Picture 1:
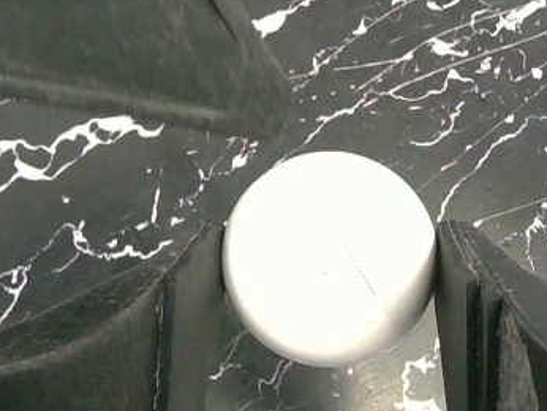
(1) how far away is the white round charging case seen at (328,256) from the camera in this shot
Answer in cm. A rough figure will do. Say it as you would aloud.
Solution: Thirteen centimetres
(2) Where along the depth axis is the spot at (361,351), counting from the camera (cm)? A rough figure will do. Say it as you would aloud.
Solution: Fourteen centimetres
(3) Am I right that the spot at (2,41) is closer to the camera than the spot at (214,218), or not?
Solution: Yes
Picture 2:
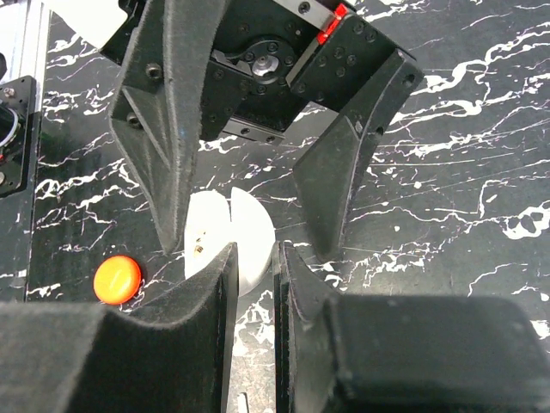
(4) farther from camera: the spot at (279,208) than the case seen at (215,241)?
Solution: Yes
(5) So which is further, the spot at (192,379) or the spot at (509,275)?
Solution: The spot at (509,275)
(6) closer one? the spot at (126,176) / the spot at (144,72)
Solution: The spot at (144,72)
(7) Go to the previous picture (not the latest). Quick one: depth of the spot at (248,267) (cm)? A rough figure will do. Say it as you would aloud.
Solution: Fourteen centimetres
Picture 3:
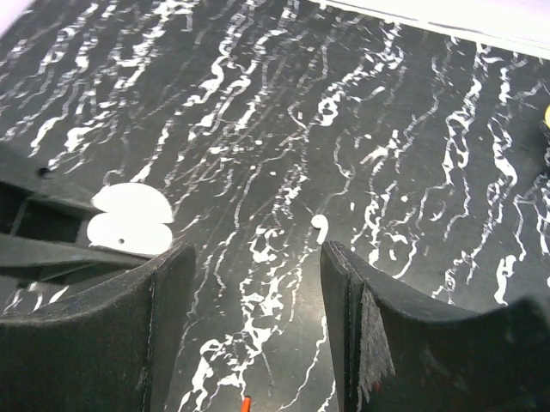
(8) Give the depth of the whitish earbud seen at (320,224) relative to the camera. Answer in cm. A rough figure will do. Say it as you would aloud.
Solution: Thirty-eight centimetres
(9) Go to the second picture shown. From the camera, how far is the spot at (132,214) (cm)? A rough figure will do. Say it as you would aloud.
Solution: Thirty-nine centimetres
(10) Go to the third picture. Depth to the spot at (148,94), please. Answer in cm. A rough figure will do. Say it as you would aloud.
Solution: Forty-eight centimetres
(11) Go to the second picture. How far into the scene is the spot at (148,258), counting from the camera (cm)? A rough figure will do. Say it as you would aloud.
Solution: Thirty-six centimetres
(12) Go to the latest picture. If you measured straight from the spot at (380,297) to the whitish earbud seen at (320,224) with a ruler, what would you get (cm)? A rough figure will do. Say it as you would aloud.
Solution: Thirty centimetres
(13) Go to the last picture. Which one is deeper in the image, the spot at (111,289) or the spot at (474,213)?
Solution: The spot at (474,213)
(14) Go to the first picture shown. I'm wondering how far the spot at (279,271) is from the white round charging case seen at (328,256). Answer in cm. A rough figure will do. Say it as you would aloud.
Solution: One centimetre
